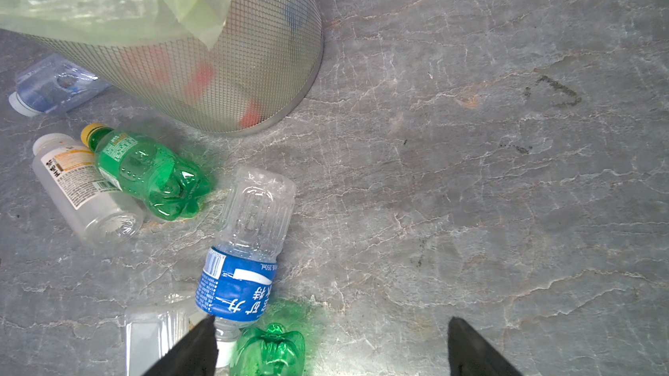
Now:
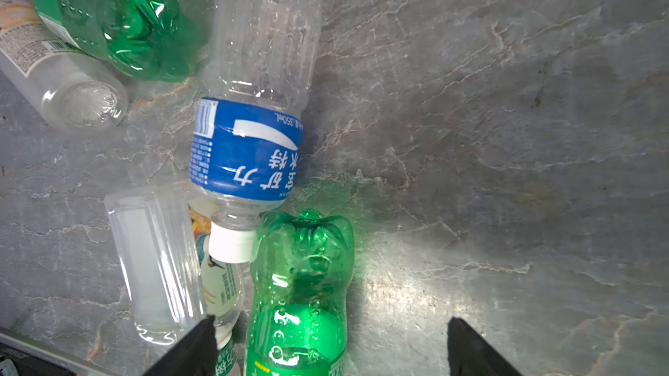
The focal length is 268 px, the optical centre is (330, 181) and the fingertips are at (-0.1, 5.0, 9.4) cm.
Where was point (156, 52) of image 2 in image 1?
[181, 203]
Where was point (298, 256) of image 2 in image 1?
[264, 362]
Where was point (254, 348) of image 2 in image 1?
out of view
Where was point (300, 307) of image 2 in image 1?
out of view
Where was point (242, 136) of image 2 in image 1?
[239, 279]
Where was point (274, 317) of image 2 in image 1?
out of view
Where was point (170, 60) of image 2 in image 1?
[188, 206]
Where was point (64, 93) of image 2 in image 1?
[101, 221]
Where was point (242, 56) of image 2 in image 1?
[245, 230]
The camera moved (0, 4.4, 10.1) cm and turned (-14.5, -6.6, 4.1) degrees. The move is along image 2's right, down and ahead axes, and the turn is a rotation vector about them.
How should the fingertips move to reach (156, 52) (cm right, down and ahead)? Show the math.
In image 1: (181, 203)
Lens distortion: small, but non-square pixels can throw off triangulation
Depth ~ 18.4 cm
Right of the camera ~ -12.1 cm
Down from the camera ~ -8.3 cm
Offset = (right, down, depth) - fingertips = (-12.1, -8.3, 18.4) - (-0.1, 5.0, 9.4) = (-12.0, -13.3, 9.0) cm
Between the fingers? no
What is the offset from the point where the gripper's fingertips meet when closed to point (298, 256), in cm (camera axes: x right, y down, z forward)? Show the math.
In image 1: (264, 362)
Lens distortion: small, but non-square pixels can throw off triangulation
Depth ~ 14.3 cm
Right of the camera ~ -1.7 cm
Down from the camera ~ 3.8 cm
Offset = (right, down, depth) - fingertips = (-1.7, 3.8, 14.3) - (-0.1, 5.0, 9.4) = (-1.6, -1.2, 4.9) cm
Between the fingers? no
